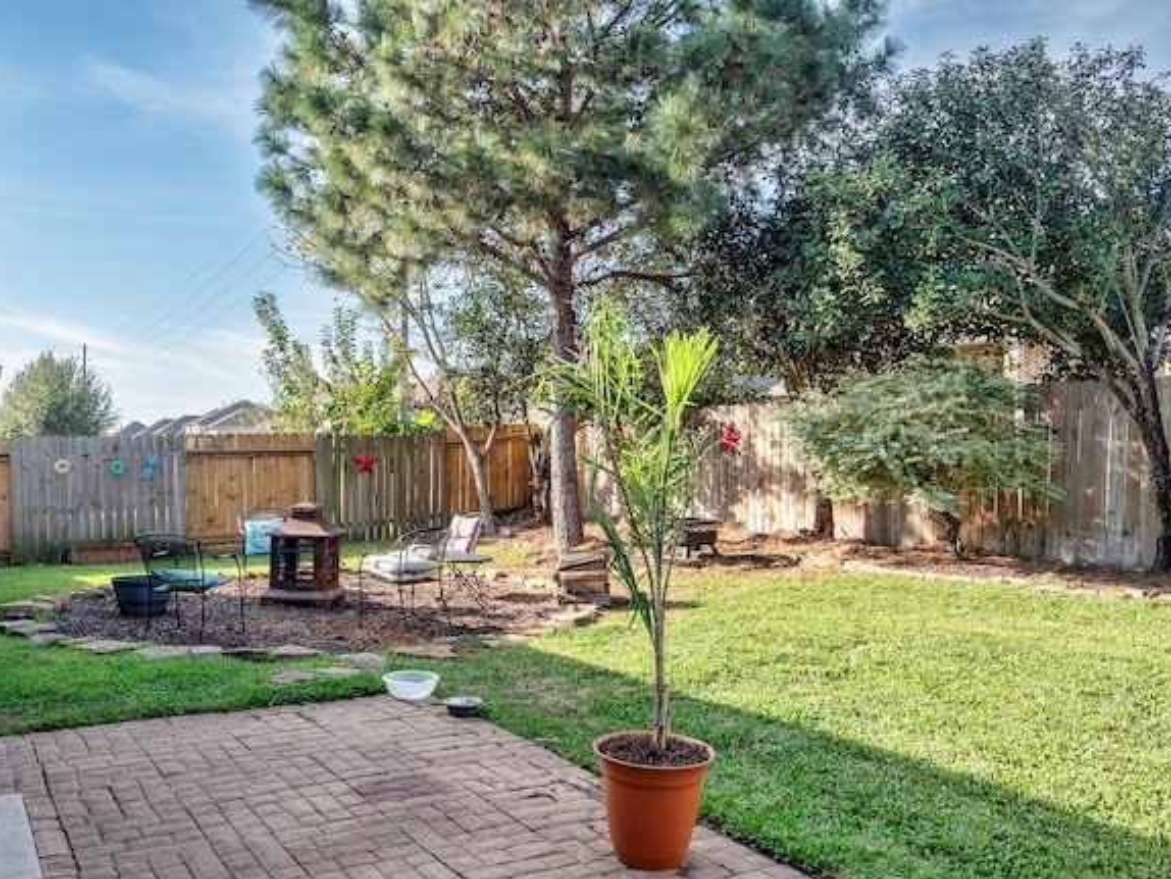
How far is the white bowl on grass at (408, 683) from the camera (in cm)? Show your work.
Edge pixels: (382, 678), (440, 678)
Physical size ≈ 30.8 cm
Size in the image = 440 - 382 = 58 px
Focal length ≈ 890 px
Distance from the camera = focal length · physical size / size in the image = 890 · 30.8 / 58 = 472.6 cm
